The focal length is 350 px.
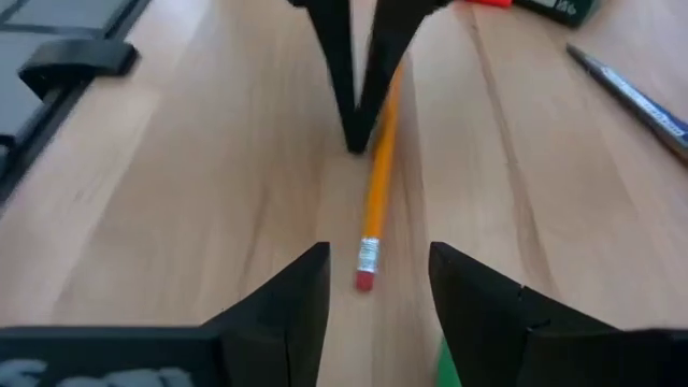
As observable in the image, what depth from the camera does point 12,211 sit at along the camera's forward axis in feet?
0.49

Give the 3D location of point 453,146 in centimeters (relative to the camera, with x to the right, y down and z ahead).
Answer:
(5.3, -2.4, 17.1)

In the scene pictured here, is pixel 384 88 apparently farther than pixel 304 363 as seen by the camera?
Yes

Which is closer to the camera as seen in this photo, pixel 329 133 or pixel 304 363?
pixel 304 363

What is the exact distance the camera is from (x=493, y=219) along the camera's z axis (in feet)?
0.49

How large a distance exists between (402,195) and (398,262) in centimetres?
3.2

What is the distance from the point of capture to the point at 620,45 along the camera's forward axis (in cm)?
22.3

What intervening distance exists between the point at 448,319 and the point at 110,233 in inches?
5.35

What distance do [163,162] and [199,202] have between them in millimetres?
32

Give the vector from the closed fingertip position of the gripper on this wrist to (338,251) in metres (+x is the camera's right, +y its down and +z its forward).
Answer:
(-0.013, 0.003, 0.030)

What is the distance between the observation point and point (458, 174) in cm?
16.2

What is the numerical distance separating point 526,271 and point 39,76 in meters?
0.28

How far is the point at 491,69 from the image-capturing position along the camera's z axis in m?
0.21

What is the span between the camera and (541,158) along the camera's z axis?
16.8 cm

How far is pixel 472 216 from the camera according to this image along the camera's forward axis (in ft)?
0.49

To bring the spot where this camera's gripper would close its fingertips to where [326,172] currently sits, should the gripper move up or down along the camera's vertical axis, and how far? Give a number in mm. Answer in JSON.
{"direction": "up", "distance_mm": 29}

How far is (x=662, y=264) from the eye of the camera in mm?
137

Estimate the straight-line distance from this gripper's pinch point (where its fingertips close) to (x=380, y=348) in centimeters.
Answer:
3.5

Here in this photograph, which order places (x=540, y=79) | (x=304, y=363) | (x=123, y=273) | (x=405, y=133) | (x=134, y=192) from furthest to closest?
(x=540, y=79), (x=405, y=133), (x=134, y=192), (x=123, y=273), (x=304, y=363)

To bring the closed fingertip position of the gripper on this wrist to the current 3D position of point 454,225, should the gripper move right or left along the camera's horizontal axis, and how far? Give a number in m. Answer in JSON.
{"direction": "right", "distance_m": 0.035}

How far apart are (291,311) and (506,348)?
0.04m

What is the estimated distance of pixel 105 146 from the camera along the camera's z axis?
0.17m

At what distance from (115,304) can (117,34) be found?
184 mm

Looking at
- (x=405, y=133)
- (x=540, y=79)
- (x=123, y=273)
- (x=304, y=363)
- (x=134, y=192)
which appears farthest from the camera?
(x=540, y=79)

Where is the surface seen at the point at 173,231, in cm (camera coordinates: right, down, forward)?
(-7.1, 1.5, 14.4)

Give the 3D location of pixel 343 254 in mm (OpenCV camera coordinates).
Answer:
(-1, 23, 139)

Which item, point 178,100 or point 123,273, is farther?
point 178,100
